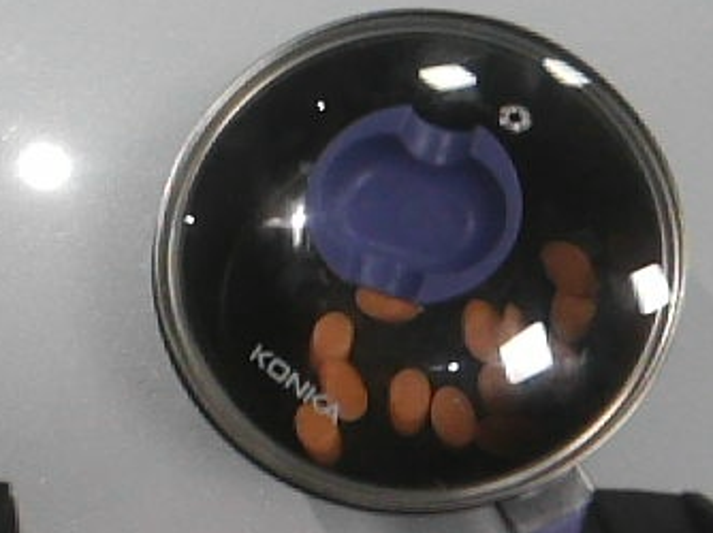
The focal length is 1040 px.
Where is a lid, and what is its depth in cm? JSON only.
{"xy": [417, 248], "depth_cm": 30.1}
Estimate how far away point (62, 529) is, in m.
0.426
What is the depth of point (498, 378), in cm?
33.5
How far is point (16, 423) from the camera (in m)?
0.438
